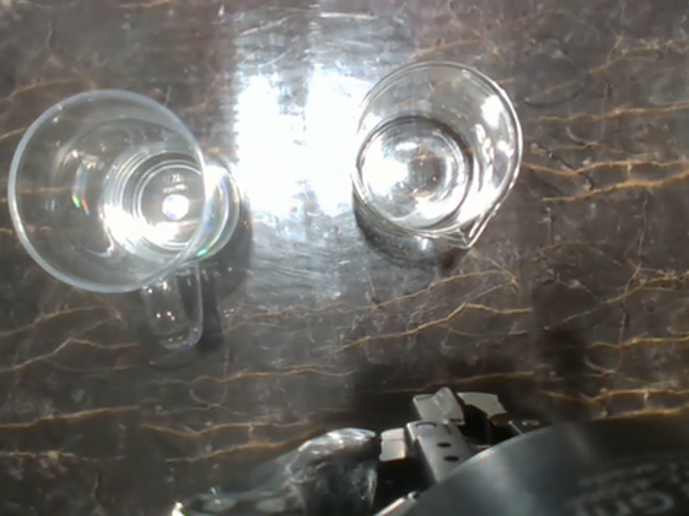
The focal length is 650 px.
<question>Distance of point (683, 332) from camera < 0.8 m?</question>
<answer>Yes</answer>
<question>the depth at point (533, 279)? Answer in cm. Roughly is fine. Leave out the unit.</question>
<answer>43</answer>
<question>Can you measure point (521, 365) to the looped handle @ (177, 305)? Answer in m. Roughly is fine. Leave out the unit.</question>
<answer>0.23</answer>
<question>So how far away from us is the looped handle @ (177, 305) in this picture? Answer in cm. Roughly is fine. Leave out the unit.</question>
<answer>43</answer>
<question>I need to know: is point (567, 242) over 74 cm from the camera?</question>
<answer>No</answer>
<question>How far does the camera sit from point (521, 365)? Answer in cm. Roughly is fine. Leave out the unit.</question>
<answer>43</answer>
